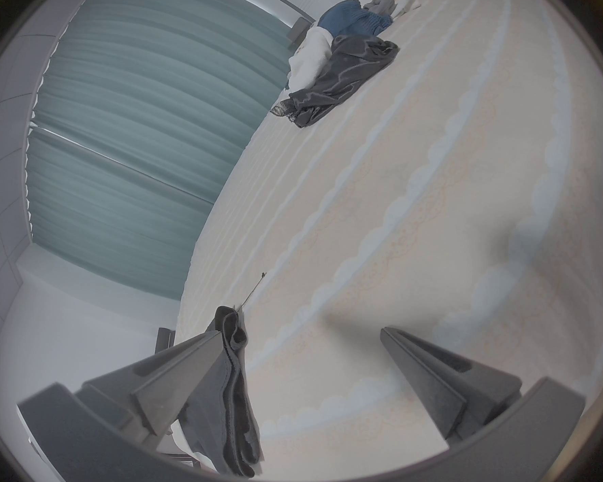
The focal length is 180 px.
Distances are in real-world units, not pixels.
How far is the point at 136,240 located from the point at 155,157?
36.87 inches

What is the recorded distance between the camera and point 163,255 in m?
1.668

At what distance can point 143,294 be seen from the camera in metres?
1.798

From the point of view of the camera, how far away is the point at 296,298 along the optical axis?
0.160 m

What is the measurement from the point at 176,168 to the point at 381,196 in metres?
1.727

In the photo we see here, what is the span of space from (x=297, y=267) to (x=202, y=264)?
0.649 meters

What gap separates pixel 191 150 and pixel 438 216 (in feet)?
5.588

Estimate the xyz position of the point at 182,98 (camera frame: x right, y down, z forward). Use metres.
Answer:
(-0.912, -1.125, 0.970)

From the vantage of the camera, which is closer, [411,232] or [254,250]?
[411,232]

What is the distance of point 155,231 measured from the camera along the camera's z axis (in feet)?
4.900

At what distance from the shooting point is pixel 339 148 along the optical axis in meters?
0.194

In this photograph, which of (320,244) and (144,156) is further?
(144,156)

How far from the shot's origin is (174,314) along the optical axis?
195.4 cm

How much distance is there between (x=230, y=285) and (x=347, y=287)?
26.2cm

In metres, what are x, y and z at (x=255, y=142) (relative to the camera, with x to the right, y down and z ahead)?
(-0.220, -0.481, 0.781)

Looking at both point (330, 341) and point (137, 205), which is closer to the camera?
point (330, 341)

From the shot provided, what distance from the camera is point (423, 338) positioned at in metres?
0.072

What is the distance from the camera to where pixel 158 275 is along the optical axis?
5.894 ft

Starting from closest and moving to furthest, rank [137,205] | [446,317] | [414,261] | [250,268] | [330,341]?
[446,317] → [414,261] → [330,341] → [250,268] → [137,205]

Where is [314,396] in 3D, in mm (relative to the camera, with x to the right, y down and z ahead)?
(10, 112, 101)

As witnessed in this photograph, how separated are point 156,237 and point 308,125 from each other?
1.989 meters

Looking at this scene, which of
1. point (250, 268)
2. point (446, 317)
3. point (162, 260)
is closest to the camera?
point (446, 317)

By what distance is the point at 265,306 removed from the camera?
0.639 feet
